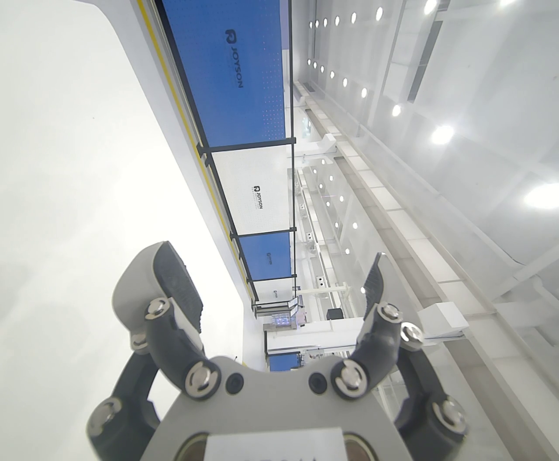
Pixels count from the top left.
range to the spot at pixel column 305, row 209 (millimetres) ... 6068
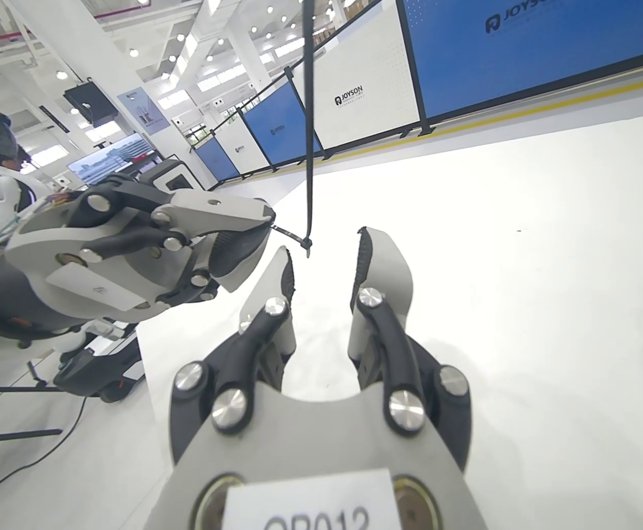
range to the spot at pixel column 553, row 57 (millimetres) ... 1315
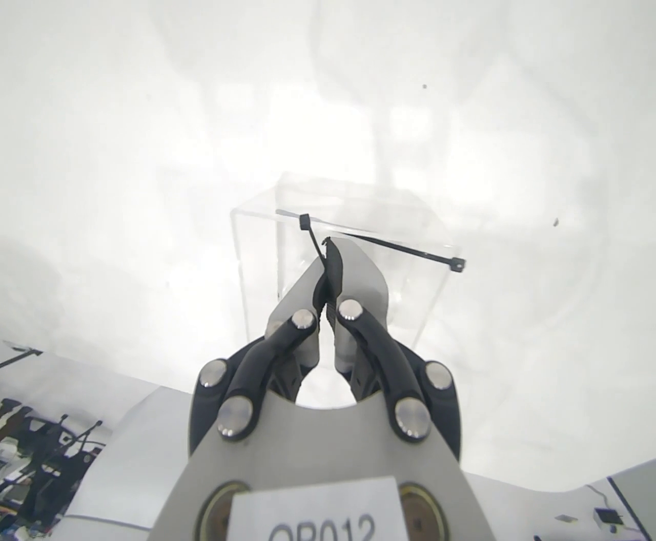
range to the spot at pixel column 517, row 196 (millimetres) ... 112
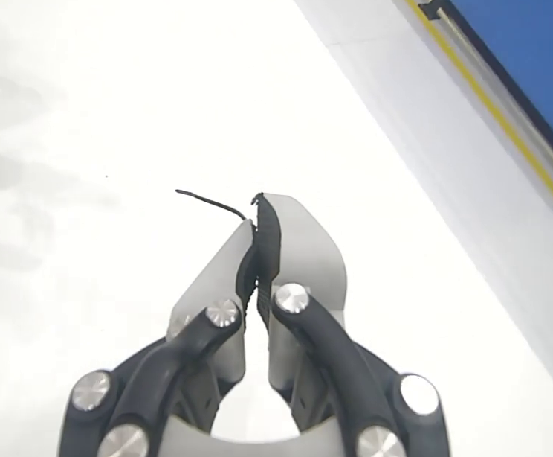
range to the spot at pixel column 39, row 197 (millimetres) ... 281
